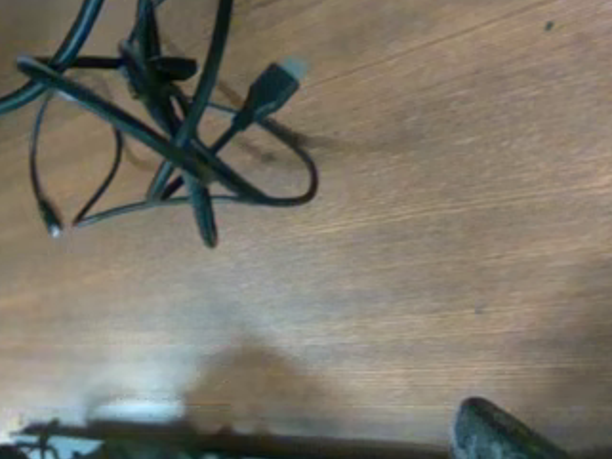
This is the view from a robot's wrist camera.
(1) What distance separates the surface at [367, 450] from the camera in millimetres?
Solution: 425 mm
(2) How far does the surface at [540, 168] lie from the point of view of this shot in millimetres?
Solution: 357 mm
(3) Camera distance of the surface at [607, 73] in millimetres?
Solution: 336 mm
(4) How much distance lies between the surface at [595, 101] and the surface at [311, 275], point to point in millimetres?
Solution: 206 mm
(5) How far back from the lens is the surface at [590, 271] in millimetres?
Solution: 346 mm
